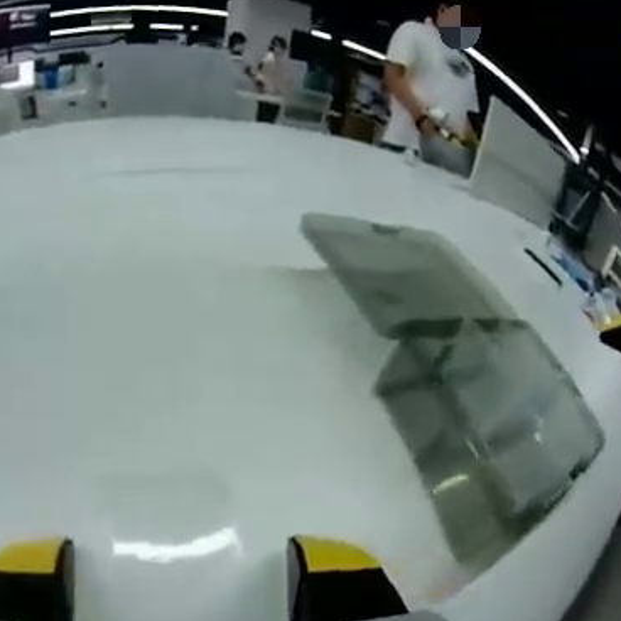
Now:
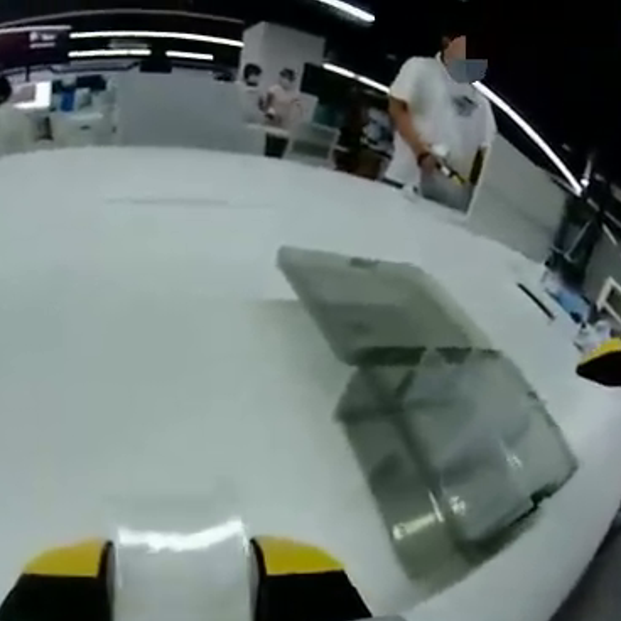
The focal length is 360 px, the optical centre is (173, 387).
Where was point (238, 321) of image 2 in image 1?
[262, 291]
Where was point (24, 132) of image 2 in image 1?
[9, 112]
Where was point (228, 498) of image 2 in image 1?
[275, 484]
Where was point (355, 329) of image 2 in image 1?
[385, 299]
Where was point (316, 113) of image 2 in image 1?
[306, 80]
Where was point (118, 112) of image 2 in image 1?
[106, 86]
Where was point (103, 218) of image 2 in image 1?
[104, 190]
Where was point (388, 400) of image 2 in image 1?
[429, 373]
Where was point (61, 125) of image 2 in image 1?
[47, 103]
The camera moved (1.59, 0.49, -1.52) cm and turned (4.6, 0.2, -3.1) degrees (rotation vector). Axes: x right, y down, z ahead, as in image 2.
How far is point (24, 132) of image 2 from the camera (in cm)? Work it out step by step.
In image 1: (9, 112)
Lens distortion: too large to triangulate
Estimated depth ≈ 160.5 cm
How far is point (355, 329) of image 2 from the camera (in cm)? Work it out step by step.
In image 1: (385, 299)
Lens distortion: too large to triangulate
Estimated depth ≈ 20.1 cm
